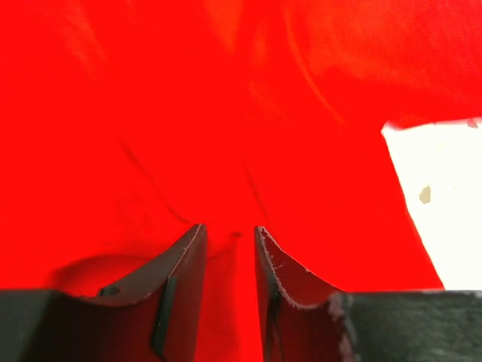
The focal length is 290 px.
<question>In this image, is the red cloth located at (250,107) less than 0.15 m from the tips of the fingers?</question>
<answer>yes</answer>
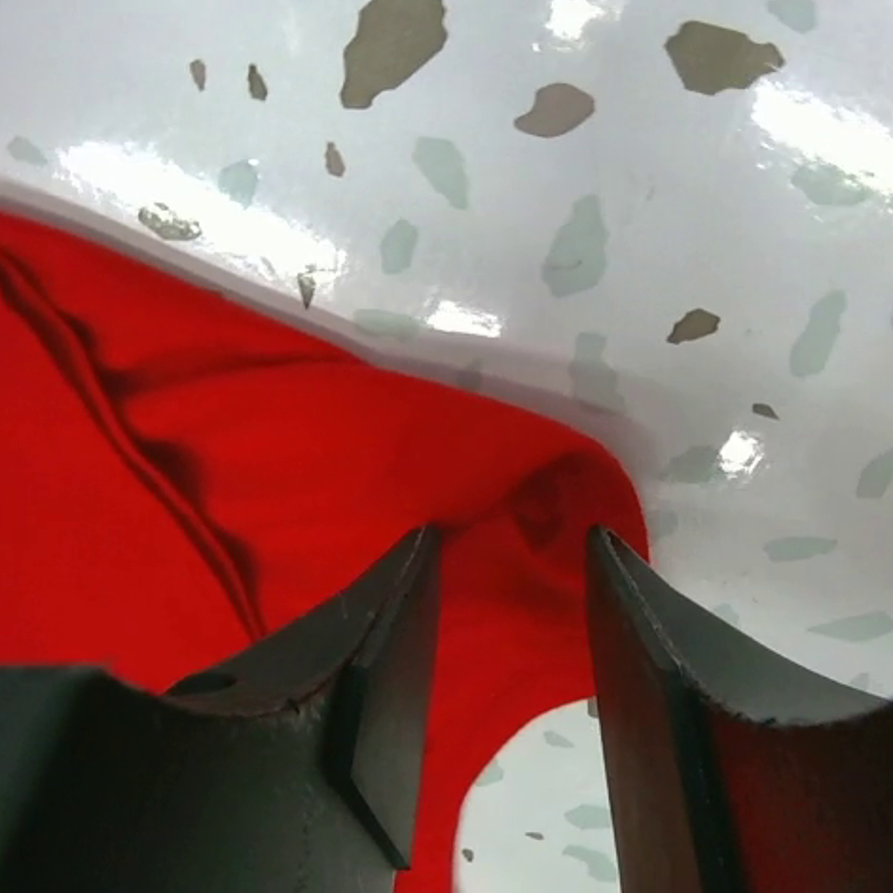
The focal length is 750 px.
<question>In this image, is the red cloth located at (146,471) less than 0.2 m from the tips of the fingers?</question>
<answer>yes</answer>
